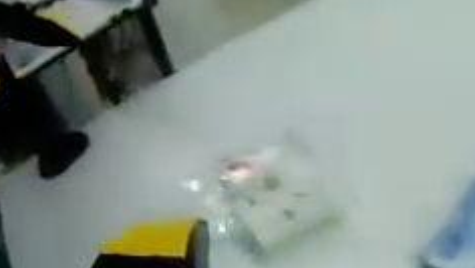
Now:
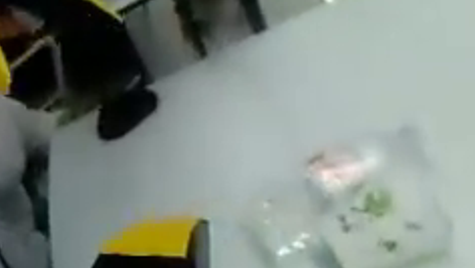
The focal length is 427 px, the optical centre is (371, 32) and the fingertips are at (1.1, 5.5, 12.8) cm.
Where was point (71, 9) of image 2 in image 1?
[35, 29]
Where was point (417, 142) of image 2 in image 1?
[309, 137]
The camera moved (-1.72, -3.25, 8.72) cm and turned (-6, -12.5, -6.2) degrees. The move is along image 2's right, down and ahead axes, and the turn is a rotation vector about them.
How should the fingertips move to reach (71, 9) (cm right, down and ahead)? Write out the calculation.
In image 1: (35, 29)
Lens distortion: too large to triangulate
Estimated depth ≈ 25.1 cm
Right of the camera ≈ -21.6 cm
Down from the camera ≈ -1.7 cm
From the fingertips = (right, down, depth) - fingertips = (-21.6, -1.7, 25.1) - (1.1, 5.5, 12.8) = (-22.7, -7.2, 12.3) cm
Between the fingers? no
